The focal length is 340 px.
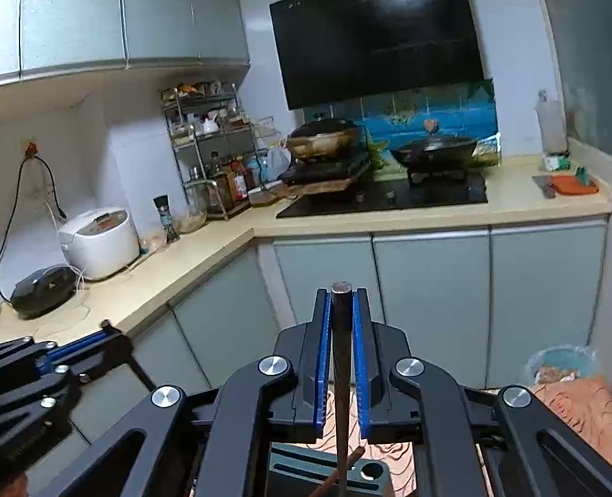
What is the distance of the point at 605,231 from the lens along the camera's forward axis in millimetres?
721

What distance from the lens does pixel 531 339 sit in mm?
964

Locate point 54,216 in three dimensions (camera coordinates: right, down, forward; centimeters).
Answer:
(-102.6, -9.8, 111.6)

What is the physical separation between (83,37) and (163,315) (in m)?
0.895

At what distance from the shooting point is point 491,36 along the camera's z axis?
41.53 inches

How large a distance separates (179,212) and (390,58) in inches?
42.77

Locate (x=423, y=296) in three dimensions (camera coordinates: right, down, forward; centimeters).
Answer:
(38.0, 16.2, 107.0)

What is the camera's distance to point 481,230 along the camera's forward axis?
901mm

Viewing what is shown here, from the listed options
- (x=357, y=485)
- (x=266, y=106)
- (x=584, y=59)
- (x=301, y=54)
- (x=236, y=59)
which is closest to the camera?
(x=357, y=485)

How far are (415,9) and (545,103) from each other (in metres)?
0.638

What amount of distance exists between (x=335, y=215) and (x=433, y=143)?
0.407 metres

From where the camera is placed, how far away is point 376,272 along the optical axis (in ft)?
3.634

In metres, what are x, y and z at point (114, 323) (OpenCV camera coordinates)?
(-0.468, 0.190, 0.729)

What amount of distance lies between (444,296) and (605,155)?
691 millimetres

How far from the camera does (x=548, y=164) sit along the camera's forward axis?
1.068 m

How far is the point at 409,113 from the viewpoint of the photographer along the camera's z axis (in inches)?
53.36

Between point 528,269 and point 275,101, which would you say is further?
point 275,101

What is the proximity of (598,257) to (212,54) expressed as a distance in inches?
66.21

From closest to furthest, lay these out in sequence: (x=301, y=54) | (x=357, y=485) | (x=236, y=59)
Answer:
(x=357, y=485), (x=301, y=54), (x=236, y=59)

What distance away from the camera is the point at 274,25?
1.298 meters

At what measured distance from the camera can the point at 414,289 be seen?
1074 mm

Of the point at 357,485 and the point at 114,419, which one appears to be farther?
the point at 114,419

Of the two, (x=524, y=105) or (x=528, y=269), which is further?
(x=524, y=105)
